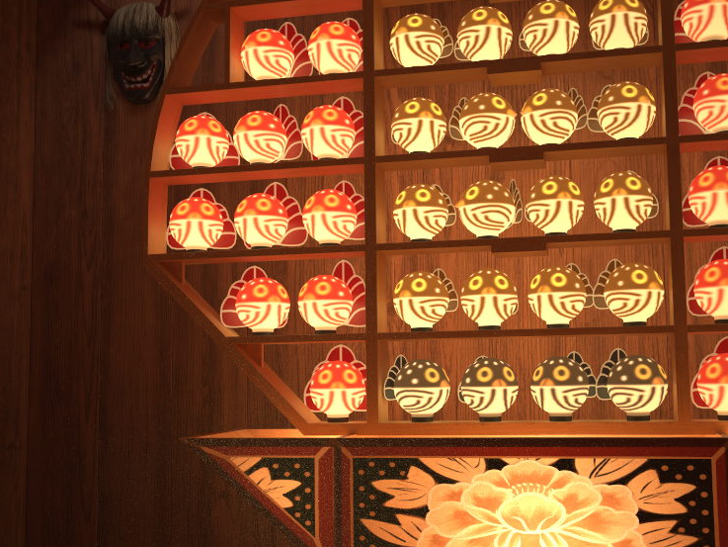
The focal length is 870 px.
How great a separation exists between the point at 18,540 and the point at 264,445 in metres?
1.41

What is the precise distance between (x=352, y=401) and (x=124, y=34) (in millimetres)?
1612

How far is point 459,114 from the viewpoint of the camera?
2.22 m

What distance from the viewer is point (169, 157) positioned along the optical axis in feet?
8.00

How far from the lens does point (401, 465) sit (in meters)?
1.96

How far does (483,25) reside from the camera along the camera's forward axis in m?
2.14

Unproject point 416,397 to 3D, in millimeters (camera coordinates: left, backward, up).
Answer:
(-126, -2086, -297)

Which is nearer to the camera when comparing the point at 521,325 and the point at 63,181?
the point at 521,325

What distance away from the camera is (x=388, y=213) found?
2816mm

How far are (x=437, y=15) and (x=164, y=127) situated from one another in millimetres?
1000

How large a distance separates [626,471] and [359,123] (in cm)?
112

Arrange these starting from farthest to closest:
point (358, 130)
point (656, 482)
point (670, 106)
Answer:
point (358, 130) → point (670, 106) → point (656, 482)

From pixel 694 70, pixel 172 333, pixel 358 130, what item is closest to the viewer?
pixel 358 130

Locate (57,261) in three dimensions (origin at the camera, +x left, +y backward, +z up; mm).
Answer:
(1060, -3115, 40)

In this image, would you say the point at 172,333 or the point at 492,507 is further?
the point at 172,333

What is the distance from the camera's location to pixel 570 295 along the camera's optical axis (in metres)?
2.02

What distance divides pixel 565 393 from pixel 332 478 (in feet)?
1.88

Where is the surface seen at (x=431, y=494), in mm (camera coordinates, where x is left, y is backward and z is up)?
(-150, -1935, -493)

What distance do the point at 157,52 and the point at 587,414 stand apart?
1.86m

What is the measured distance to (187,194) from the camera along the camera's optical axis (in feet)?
9.88

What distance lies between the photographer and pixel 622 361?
200 centimetres

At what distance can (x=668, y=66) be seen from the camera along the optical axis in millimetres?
2020

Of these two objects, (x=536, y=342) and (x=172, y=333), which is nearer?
(x=536, y=342)
